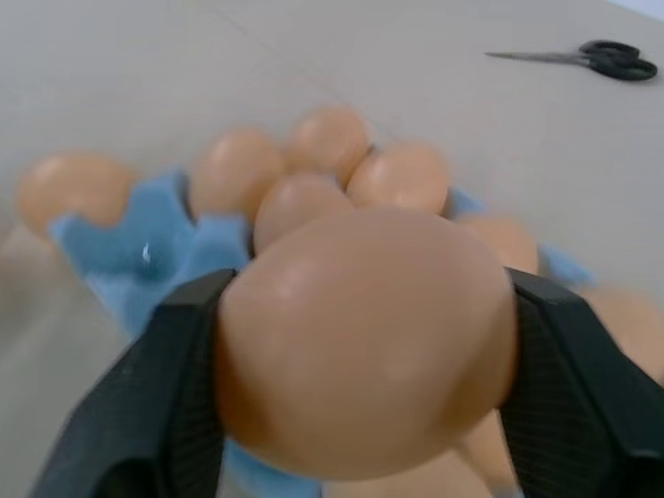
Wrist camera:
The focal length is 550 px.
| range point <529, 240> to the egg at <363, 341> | 15.2 cm |
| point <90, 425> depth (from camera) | 6.3 cm |
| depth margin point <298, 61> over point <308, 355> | 33.0 cm |
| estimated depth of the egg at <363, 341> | 7.4 cm |
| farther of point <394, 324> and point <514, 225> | point <514, 225> |
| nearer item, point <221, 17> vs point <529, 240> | point <529, 240> |
